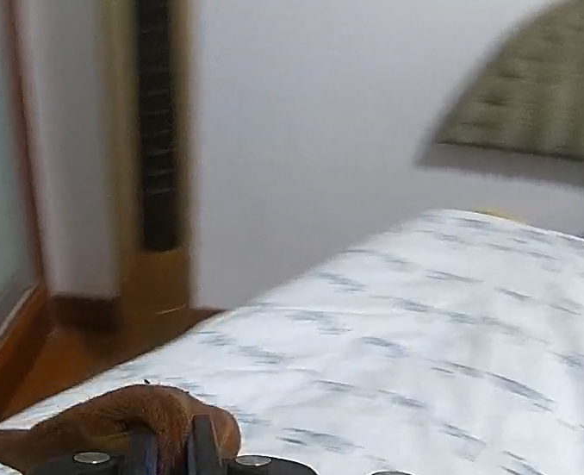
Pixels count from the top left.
**Question:** Can you tell how far the surface at [358, 274] is from the camera? Tell me briefly.
**Answer:** 24.4 inches from the camera.

**Question:** Of the surface at [371, 71] and the surface at [432, 385], which is a longer way from the camera? Tell me briefly.
**Answer:** Farther: the surface at [371, 71]

**Question:** Work out how far the surface at [261, 180] is from the surface at [358, 274]. Tell me briefly.
**Answer:** Close to 22.8 inches.

